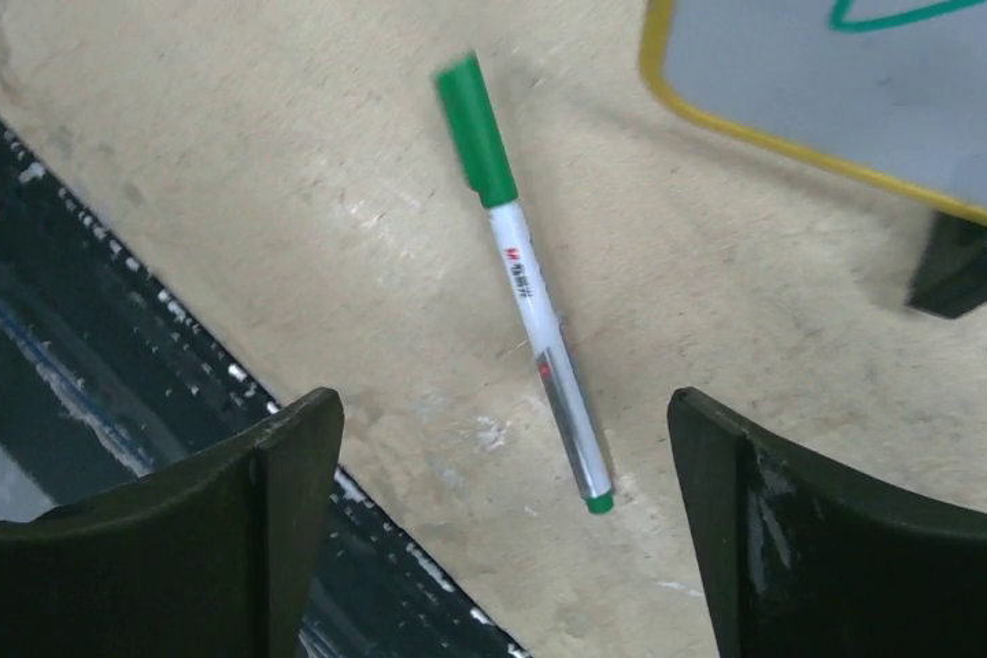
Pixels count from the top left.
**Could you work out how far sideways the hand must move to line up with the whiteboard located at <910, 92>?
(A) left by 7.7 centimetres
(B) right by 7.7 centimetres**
B

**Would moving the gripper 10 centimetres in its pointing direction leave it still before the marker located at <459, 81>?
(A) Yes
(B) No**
B

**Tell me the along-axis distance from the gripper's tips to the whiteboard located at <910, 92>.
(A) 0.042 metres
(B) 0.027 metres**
B

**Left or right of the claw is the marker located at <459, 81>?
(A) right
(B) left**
B

